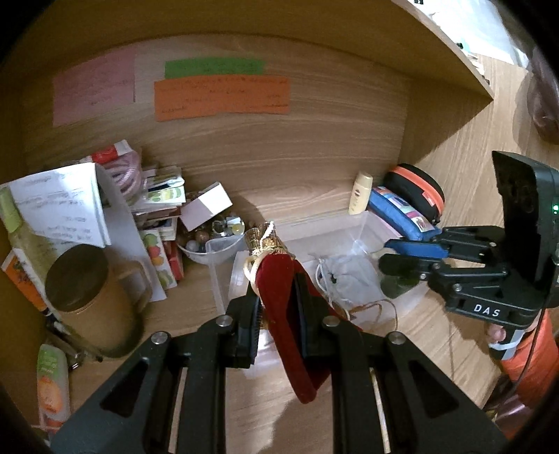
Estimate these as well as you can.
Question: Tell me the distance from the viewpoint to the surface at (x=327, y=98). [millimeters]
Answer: That's 326 mm.

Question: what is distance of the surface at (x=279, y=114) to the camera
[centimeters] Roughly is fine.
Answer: It's about 31 cm away.

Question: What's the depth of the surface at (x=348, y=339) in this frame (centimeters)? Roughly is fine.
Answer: Somewhere near 7 cm.

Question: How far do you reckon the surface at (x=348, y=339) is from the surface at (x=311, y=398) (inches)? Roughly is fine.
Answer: It comes to 1 in.

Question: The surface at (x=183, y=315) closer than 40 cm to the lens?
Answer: Yep.

